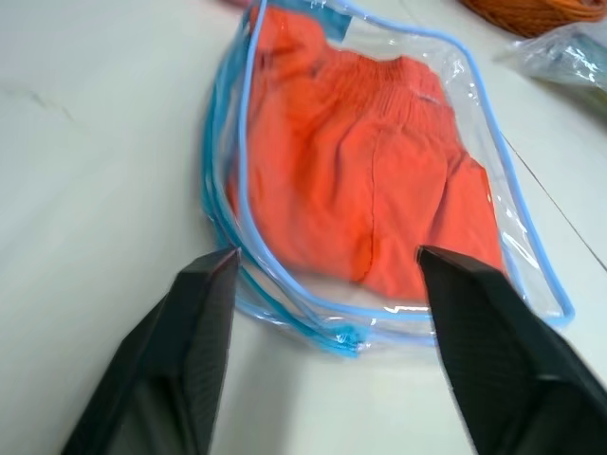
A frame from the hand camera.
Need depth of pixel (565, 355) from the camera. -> I'd say 6.1 centimeters.
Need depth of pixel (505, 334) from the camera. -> I'd say 6.4 centimeters.
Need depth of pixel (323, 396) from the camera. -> I'd say 14.0 centimeters.
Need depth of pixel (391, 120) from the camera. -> I'd say 23.2 centimeters.
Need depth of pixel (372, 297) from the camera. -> I'd say 17.2 centimeters.
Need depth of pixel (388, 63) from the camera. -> I'd say 27.5 centimeters.
